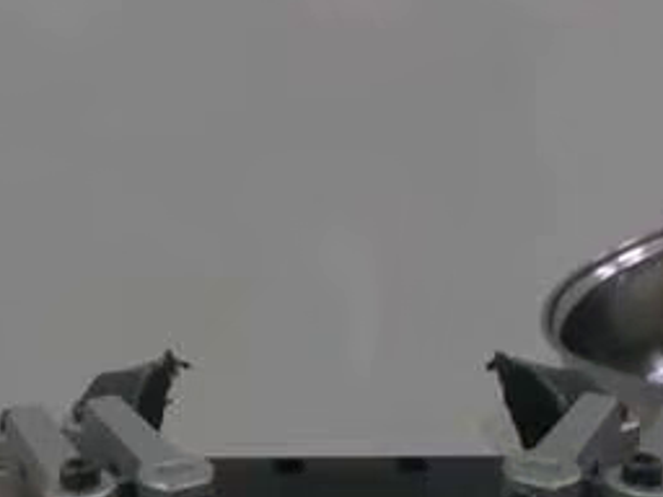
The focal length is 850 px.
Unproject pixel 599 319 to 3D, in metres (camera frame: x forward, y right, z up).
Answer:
(0.436, 0.133, -0.035)

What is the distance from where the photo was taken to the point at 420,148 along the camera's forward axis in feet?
2.02

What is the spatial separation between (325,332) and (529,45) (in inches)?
10.09

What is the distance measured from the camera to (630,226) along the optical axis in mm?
645

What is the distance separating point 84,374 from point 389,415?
0.759 ft

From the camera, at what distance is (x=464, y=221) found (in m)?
0.63

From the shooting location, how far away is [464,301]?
0.65 metres

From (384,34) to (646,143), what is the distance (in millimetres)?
210

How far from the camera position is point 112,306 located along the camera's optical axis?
62.4cm

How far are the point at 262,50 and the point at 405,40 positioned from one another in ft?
0.33

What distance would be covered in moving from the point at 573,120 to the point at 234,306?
0.28 metres

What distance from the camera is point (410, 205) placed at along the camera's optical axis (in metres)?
0.63

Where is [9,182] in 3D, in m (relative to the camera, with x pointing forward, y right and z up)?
(0.597, -0.231, 0.047)

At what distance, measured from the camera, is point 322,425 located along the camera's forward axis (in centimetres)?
65.9

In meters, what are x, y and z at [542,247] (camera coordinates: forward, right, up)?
(0.643, 0.156, 0.002)

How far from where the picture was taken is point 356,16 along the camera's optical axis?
0.59 m

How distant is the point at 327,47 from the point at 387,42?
0.139ft

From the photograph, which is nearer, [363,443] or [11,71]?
[11,71]

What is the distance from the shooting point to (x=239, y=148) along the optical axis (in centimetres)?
60.5
